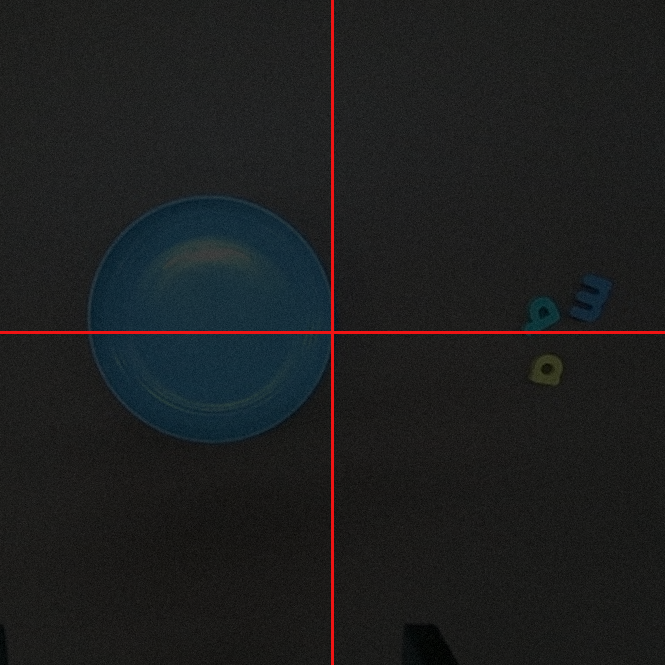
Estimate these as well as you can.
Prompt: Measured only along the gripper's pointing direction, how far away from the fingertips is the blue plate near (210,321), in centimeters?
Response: The blue plate near (210,321): 39.4 cm.

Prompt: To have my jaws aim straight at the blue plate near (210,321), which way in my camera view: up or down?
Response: Nudge it up.

